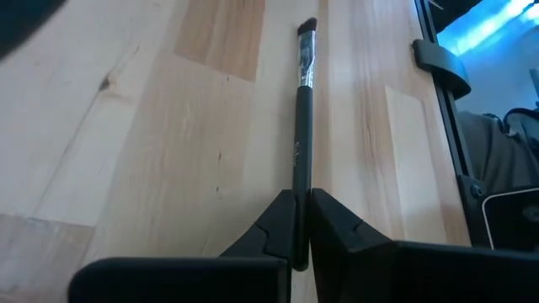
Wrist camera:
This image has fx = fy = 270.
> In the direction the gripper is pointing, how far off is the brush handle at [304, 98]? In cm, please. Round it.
4
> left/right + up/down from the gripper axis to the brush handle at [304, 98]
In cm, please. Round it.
1 to the right, then 4 up
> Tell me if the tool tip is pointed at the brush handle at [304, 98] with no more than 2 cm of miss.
no
